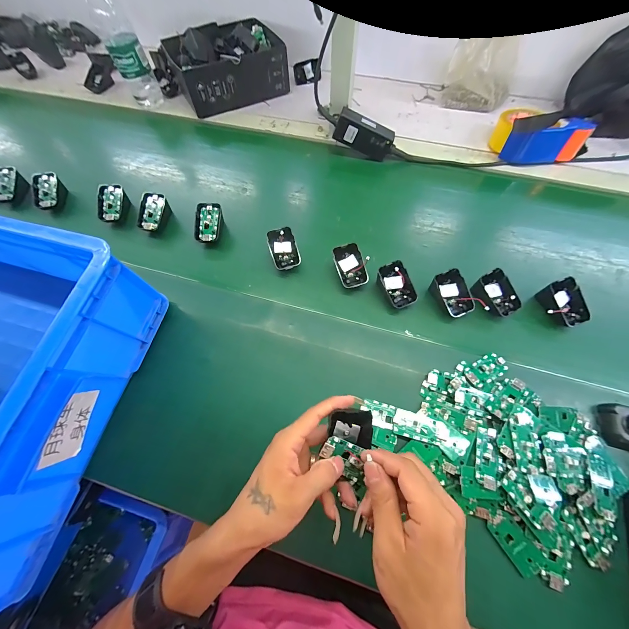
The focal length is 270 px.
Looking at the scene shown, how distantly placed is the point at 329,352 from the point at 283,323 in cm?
8.2

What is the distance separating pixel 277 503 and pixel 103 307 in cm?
28.3

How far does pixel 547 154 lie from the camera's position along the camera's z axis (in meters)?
0.535

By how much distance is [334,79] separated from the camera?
1.665 ft

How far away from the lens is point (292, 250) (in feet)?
1.511

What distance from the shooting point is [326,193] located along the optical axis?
0.546 metres

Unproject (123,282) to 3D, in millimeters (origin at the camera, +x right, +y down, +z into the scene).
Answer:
(-234, -39, 334)

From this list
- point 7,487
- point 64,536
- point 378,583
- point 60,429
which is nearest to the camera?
point 378,583

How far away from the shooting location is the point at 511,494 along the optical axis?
0.305 meters

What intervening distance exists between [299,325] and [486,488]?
302 mm

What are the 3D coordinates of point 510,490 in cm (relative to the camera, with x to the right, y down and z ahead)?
(21.9, 19.7, 30.5)

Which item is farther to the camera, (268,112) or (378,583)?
(268,112)

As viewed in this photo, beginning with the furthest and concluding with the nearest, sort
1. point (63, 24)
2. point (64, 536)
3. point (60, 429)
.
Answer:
point (63, 24), point (64, 536), point (60, 429)

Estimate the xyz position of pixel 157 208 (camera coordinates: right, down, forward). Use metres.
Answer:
(-0.286, -0.194, 0.498)

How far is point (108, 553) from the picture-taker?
54.8 centimetres

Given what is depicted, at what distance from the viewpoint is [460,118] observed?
2.086 feet

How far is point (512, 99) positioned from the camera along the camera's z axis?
0.669m

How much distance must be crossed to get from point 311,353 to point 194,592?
0.268 metres

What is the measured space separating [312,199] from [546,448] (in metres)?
0.521

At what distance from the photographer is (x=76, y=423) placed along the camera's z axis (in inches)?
12.62

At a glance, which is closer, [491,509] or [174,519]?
[491,509]

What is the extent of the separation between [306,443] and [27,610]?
1.697 ft

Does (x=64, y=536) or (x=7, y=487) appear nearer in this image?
(x=7, y=487)
